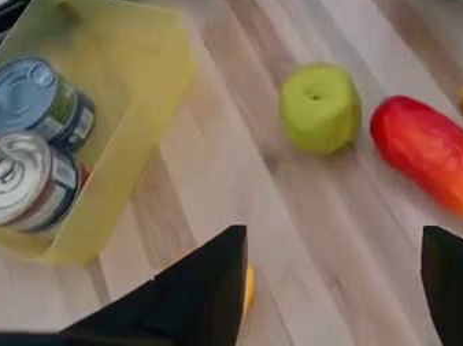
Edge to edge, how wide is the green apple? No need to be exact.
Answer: 6 centimetres
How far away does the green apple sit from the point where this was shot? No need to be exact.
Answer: 35 centimetres
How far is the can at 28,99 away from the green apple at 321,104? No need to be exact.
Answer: 27 centimetres
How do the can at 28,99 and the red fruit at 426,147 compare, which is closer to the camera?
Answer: the red fruit
